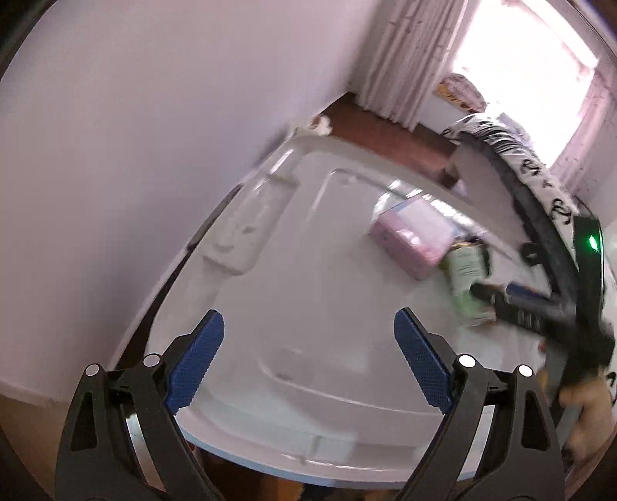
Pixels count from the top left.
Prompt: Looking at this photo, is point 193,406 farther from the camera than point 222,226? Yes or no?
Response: no

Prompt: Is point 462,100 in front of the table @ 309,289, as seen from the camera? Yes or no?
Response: no

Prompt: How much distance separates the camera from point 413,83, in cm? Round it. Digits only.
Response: 148

